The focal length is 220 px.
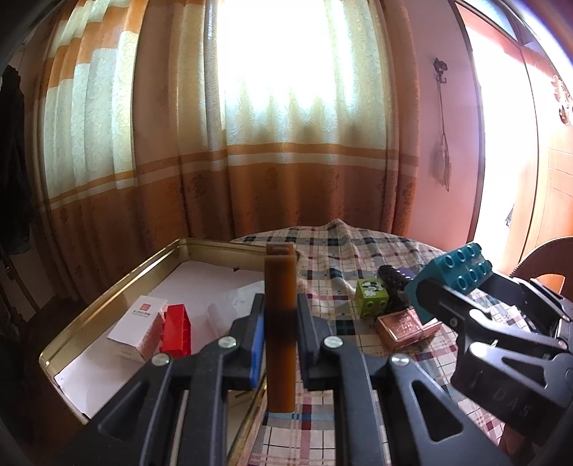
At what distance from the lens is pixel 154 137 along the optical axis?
21.24 inches

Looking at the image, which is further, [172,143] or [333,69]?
[172,143]

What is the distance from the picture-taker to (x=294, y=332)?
0.331 feet

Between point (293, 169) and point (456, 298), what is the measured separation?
0.607 m

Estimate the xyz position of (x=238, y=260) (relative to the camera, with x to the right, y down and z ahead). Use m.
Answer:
(-0.060, 0.022, 0.316)

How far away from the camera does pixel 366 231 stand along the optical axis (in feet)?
1.455

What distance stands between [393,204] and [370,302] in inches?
20.03

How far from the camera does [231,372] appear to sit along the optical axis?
6.5cm

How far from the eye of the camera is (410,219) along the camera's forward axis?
2.057ft

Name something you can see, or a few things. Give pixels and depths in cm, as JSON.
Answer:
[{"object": "plaid tabletop", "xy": [322, 258], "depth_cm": 36.3}, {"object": "gold tin tray", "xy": [118, 287], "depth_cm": 20.0}, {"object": "white box", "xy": [138, 332], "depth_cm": 16.4}, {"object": "red brick", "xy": [176, 332], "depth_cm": 16.7}, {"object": "copper-coloured box", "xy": [405, 328], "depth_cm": 18.7}, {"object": "brown folding comb", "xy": [280, 298], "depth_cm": 10.3}]

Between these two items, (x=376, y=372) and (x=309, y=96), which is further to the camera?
(x=309, y=96)

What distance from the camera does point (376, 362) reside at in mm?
67

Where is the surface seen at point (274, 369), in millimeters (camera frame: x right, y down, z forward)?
(-3, 65, 101)

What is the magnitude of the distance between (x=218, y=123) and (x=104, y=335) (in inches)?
24.77

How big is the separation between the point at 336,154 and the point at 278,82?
0.293 metres

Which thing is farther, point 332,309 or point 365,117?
point 365,117

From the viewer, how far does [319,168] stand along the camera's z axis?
634 mm

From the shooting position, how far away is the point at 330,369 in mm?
67
